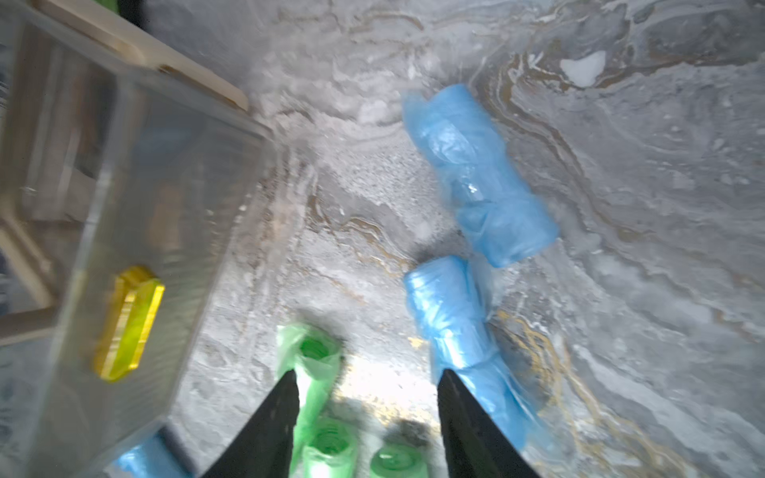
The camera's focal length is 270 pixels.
Sideways, where's the blue roll located at (508, 228) compared to the fingertips?
For the fingers to line up with the blue roll located at (508, 228), the hand should shift 71 mm right.
How far must the jaws travel forward to reach the level of the blue roll located at (508, 228)?
Looking down the gripper's axis, the fingertips are behind the blue roll located at (508, 228) by 63 mm.
